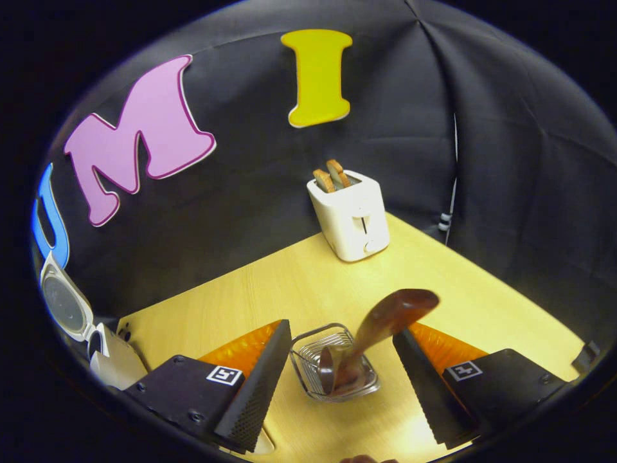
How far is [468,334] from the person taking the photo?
19.7cm

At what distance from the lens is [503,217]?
0.375 meters

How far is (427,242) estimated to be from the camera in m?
0.402

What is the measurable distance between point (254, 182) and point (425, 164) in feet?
1.530

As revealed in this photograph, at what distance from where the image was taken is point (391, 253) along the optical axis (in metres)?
0.419

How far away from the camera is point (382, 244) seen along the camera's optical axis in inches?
16.55

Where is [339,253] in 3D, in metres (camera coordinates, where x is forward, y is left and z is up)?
(0.442, -0.066, -0.054)

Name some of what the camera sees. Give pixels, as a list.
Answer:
- wooden spoon (370, 341)
- wire chopstick holder (306, 362)

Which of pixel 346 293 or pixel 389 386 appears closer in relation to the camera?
pixel 389 386

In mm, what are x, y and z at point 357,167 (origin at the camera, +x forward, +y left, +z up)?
(528, -130, 198)

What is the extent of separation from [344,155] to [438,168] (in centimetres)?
28.3

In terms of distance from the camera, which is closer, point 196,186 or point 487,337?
point 487,337

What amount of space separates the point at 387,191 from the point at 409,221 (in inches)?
5.77

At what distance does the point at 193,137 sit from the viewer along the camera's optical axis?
12.17 inches

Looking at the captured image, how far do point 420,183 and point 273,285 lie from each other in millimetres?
517

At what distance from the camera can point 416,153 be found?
19.06 inches

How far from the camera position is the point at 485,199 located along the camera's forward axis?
16.05 inches
